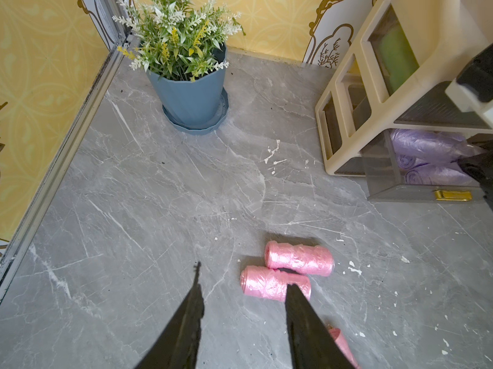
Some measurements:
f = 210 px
Does aligning the hand with the pink roll at (263, 282) involve moving right? Return a boolean. True
Is the gripper to the left of the potted plant at (183, 35) in the image? Return a boolean. False
What's the remaining forward stroke to the potted plant at (183, 35), in inches? Round it. Leave out the unit. 10
